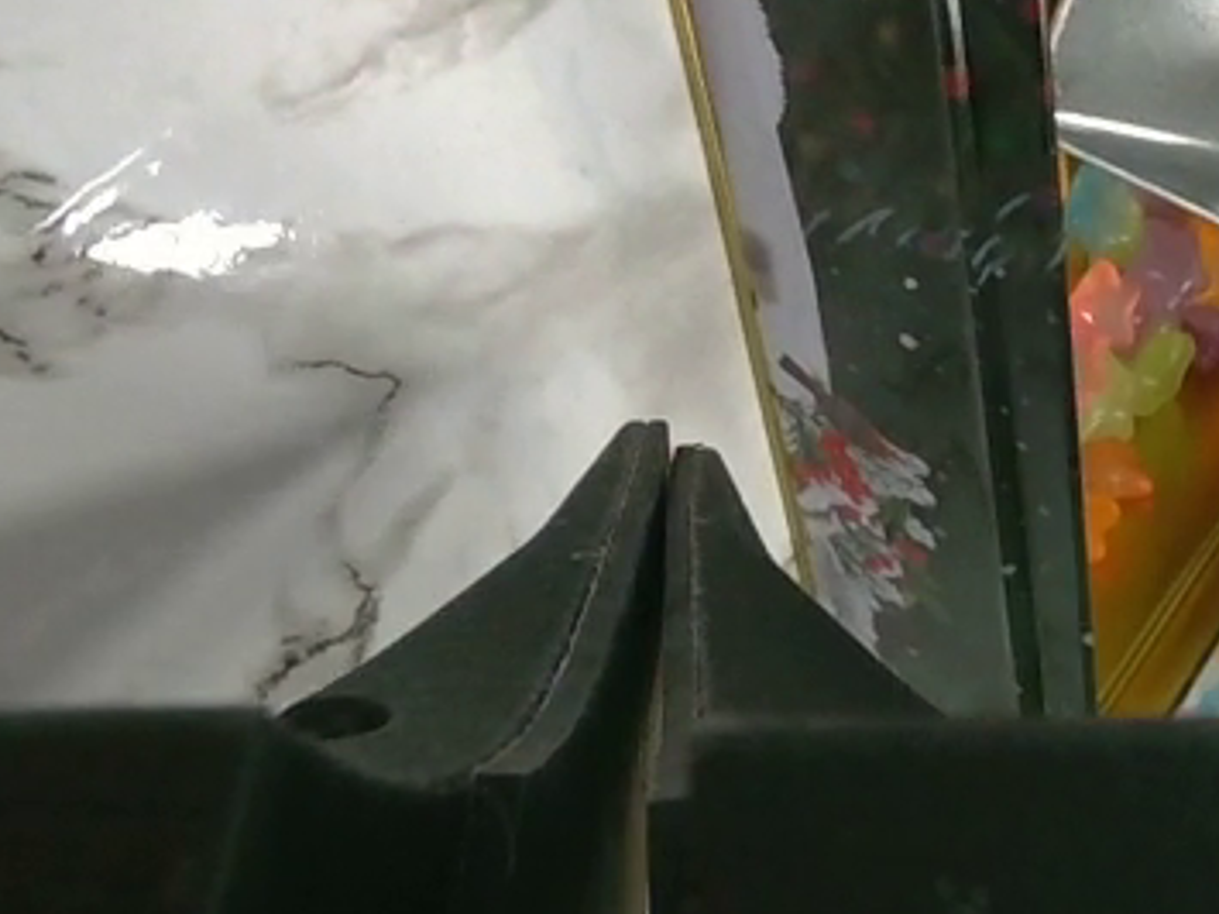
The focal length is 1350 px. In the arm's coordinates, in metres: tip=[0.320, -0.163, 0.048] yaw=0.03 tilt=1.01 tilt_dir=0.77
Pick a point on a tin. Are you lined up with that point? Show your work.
Tin: pixel (887, 142)
Spot straight below the gripper: (470, 399)
Offset right in the image ~ 0.042 m
Offset up in the image ~ 0.031 m
Image right, in the arm's axes = (cos(yaw), sin(yaw)) = (cos(0.03), sin(0.03)) = (1.000, 0.030)
Image up, in the arm's axes = (-sin(yaw), cos(yaw)) = (-0.030, 1.000)
Move = offset right * image right + offset up * image up = 0.042 * (1.000, 0.030) + 0.031 * (-0.030, 1.000) = (0.041, 0.032) m
Goal = tip + move = (0.320, -0.163) + (0.041, 0.032) = (0.361, -0.131) m
Distance to move = sqrt(0.041**2 + 0.032**2) = 0.052 m
Lined up (within 0.02 m)? 0.052 >= 0.02, so no
